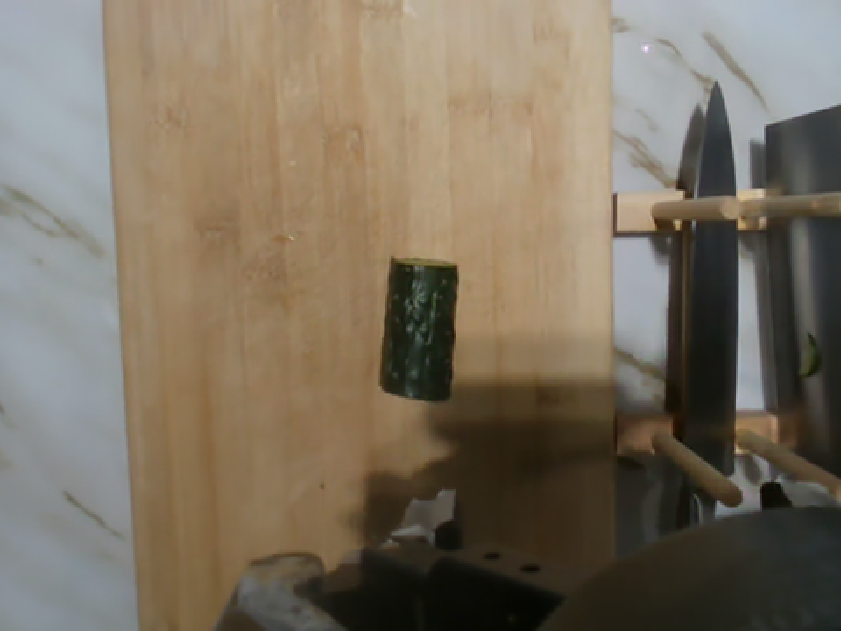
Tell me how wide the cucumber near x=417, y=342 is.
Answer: 1.2 inches.
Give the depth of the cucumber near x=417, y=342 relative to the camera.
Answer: 13.8 inches.
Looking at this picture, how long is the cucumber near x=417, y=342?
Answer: 2.5 inches.
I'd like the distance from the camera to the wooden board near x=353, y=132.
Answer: 14.7 inches.
